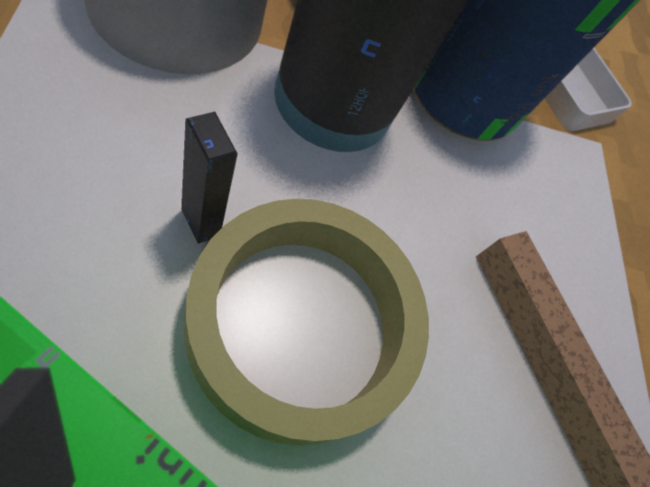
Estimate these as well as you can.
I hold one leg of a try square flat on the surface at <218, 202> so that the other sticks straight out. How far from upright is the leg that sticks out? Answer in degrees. 90°
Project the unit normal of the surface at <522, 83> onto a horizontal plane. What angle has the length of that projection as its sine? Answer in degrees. 90°
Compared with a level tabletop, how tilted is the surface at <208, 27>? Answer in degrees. 90°
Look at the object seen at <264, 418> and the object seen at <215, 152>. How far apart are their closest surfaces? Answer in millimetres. 4 millimetres
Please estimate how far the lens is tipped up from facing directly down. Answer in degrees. 30°
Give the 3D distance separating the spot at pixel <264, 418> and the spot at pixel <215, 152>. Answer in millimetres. 93 millimetres
